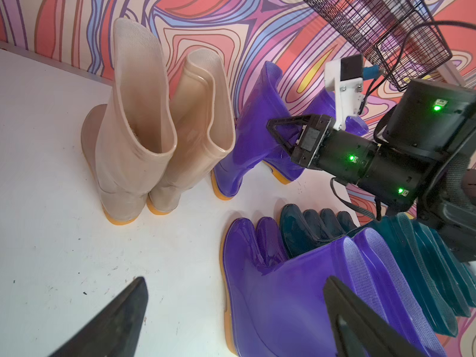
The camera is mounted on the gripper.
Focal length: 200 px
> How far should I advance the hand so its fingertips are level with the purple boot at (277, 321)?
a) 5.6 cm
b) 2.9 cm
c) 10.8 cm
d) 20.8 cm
c)
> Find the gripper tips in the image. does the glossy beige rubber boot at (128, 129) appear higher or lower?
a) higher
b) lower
a)
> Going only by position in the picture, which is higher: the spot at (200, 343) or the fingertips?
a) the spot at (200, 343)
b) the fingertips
b)
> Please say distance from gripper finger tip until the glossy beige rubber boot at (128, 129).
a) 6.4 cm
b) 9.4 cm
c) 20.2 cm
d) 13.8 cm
d)
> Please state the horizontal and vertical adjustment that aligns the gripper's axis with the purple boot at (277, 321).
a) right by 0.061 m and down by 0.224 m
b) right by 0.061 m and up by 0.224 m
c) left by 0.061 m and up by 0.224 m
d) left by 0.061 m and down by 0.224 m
a)
